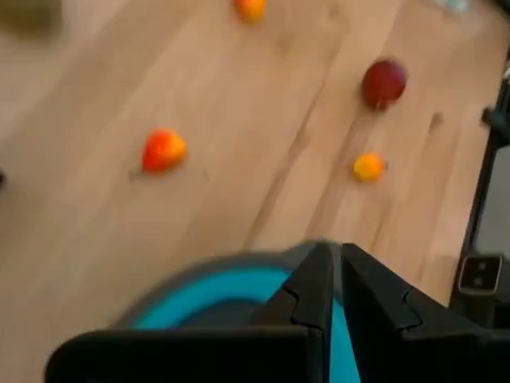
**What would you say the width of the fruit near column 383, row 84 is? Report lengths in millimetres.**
43 mm or so.

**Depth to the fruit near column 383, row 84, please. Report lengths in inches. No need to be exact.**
Its depth is about 14 in.

